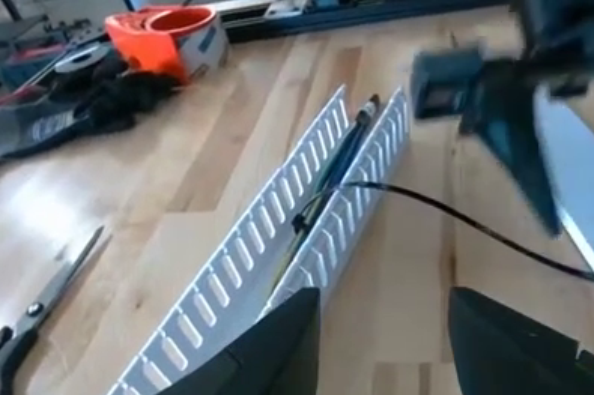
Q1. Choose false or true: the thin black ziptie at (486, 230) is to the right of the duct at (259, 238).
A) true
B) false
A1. A

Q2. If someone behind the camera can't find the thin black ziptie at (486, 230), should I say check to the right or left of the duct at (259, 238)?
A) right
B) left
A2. A

